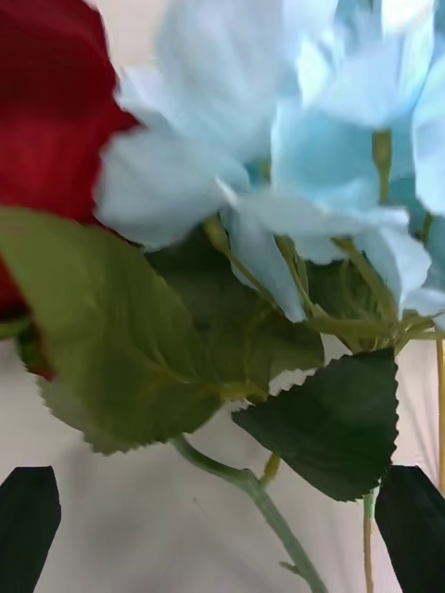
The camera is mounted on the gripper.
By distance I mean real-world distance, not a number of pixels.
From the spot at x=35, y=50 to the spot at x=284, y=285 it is 7 cm.
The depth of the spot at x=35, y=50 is 6 cm.
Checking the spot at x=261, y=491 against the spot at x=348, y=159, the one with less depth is the spot at x=348, y=159.
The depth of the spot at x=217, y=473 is 16 cm.
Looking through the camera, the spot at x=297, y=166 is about 6 cm away.
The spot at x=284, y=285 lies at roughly 8 cm from the camera.
